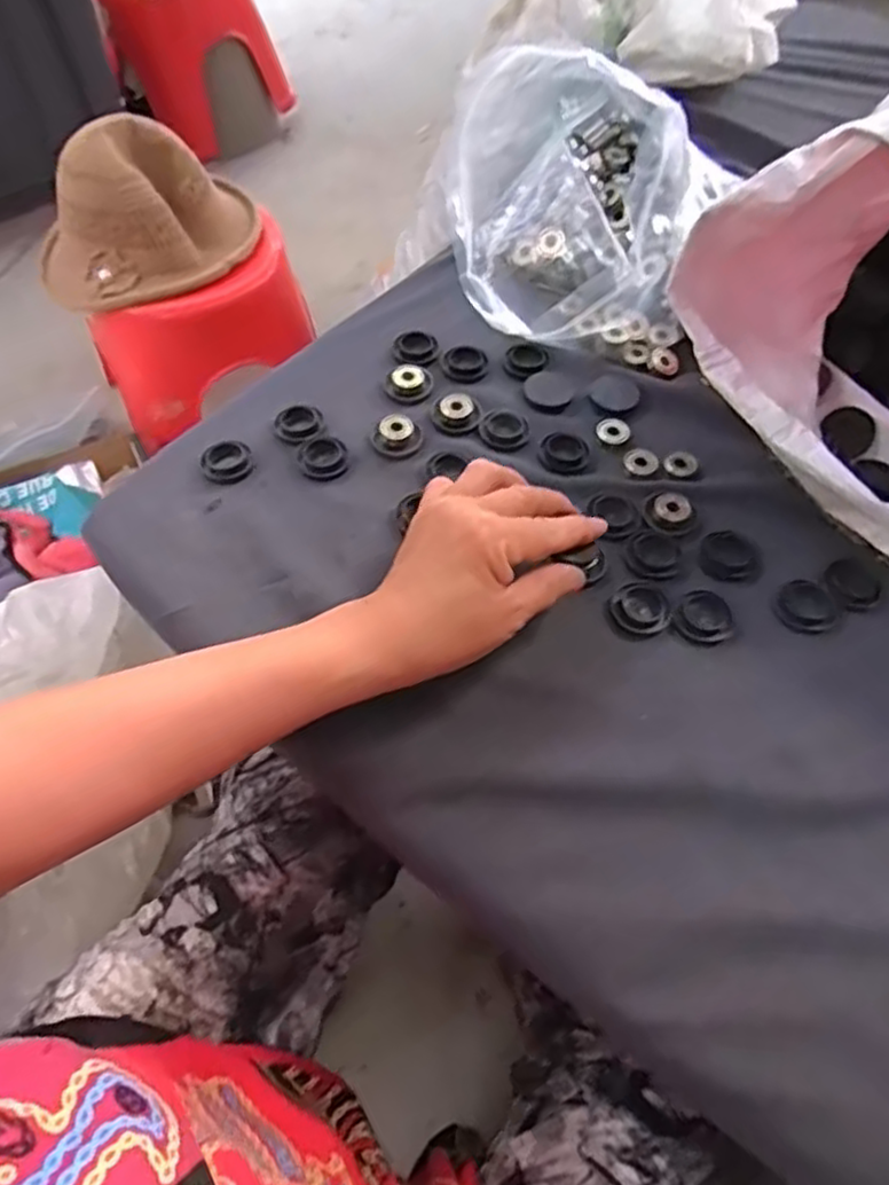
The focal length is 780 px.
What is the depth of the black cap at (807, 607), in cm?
44.4
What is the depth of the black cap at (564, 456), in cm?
50.8
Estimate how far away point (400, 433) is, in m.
0.499
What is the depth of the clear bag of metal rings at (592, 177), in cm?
55.5
